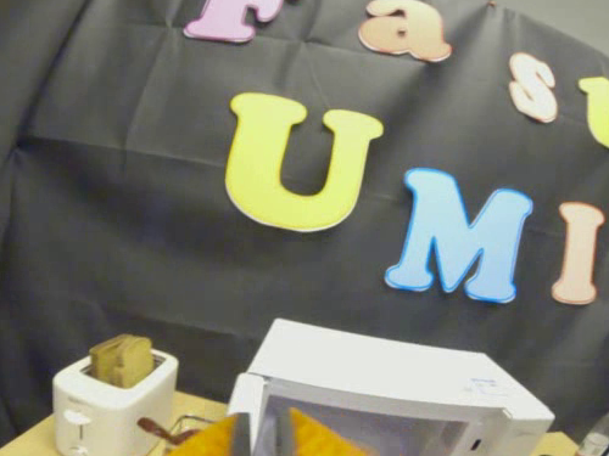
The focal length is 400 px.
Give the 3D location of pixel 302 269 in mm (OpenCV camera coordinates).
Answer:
(-3, 105, 868)

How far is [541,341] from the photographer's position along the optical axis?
0.905 meters

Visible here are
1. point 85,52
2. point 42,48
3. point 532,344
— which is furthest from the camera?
point 532,344

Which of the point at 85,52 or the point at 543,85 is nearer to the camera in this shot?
the point at 85,52

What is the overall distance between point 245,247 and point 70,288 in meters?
0.427

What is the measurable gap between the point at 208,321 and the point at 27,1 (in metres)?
0.985

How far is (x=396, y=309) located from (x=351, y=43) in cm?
79.0

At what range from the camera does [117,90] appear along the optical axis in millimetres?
815

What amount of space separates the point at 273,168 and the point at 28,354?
80.2 centimetres

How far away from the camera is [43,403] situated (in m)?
0.741

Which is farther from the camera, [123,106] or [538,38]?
[538,38]

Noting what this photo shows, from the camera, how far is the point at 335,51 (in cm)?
93.3

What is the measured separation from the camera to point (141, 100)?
2.722 feet

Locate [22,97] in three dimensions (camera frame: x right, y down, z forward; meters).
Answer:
(-0.646, -0.358, 0.688)

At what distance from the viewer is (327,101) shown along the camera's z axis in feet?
3.033

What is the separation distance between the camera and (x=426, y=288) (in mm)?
909

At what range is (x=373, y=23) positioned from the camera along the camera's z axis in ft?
3.102

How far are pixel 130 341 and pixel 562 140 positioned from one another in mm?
1209

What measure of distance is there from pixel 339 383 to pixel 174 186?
1.952 feet

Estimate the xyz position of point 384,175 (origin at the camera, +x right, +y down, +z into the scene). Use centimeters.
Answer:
(19.4, -14.3, 92.0)

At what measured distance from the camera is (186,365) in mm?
803

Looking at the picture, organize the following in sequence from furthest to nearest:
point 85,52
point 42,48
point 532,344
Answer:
point 532,344, point 85,52, point 42,48

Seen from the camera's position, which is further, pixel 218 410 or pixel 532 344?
pixel 532 344
